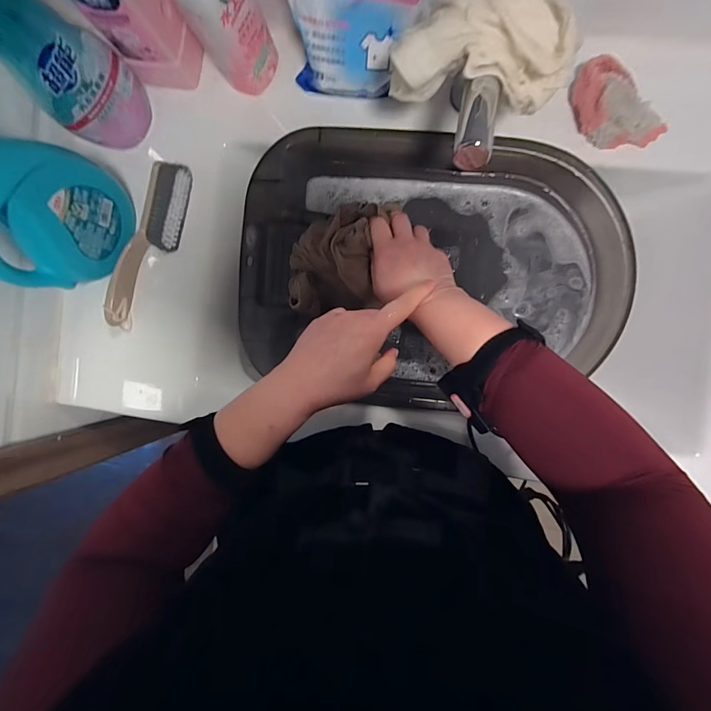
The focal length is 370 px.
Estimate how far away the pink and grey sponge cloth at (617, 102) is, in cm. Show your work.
Opposite edges: (581, 63), (642, 148)
True size across the view ≈ 11.3 cm
Apparent size = sqrt((642 - 581)^2 + (148 - 63)^2) = 105 px
Depth = focal length * true size / apparent size = 370 * 11.3 / 105 = 39.8 cm
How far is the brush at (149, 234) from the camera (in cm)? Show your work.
Opposite edges: (181, 164), (119, 328)
True size across the view ≈ 22.1 cm
Apparent size = sqrt((181 - 119)^2 + (328 - 164)^2) = 175 px
Depth = focal length * true size / apparent size = 370 * 22.1 / 175 = 46.7 cm
